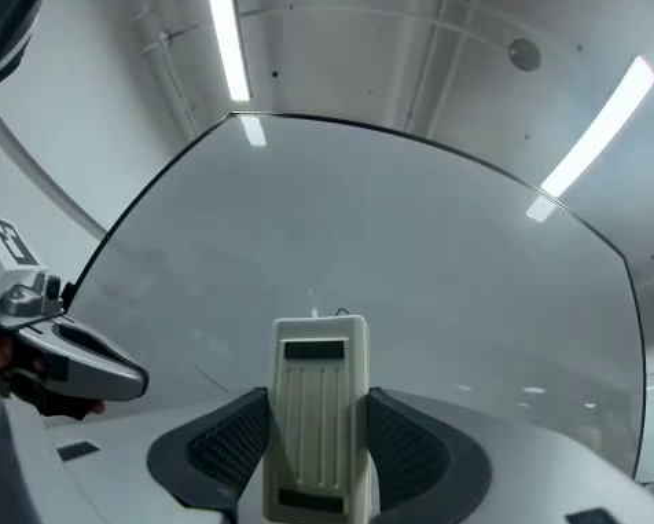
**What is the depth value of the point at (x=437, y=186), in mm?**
337

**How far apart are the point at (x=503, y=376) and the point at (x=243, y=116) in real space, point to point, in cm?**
75.5

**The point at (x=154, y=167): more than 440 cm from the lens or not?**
no

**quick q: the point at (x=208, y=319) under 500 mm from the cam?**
yes

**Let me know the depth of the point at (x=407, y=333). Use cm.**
21.3

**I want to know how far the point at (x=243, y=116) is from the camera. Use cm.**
49.1

